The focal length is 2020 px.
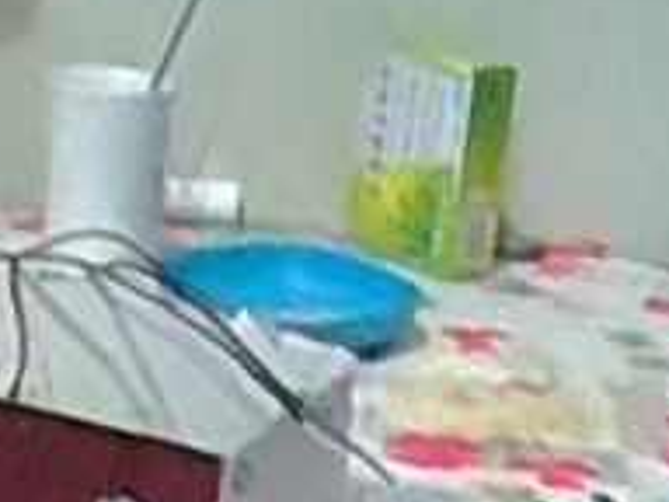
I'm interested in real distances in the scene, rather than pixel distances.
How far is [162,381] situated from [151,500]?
0.399ft

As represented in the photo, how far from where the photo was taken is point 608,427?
101.2 centimetres

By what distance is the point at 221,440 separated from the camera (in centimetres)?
83.7

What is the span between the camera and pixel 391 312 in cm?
112.3

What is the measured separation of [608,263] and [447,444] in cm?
32.7

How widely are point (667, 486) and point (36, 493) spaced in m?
0.334

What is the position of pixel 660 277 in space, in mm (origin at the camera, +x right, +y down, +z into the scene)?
(206, 17, 1284)

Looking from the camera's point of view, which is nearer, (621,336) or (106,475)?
(106,475)

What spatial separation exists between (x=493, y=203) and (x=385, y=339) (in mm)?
188

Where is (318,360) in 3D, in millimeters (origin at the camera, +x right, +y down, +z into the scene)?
(-6, 45, 821)

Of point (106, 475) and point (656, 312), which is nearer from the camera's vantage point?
point (106, 475)

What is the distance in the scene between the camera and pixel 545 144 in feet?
4.405

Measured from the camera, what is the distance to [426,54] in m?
1.211

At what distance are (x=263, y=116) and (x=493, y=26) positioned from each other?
0.189 metres

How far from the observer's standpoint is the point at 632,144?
1312mm

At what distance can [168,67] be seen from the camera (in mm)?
1320

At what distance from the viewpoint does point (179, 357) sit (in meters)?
0.844

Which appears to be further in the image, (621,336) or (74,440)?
(621,336)

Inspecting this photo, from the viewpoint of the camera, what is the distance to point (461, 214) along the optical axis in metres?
1.202

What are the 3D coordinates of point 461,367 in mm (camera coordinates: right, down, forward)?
(68, 62, 1077)

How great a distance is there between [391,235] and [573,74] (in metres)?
0.151
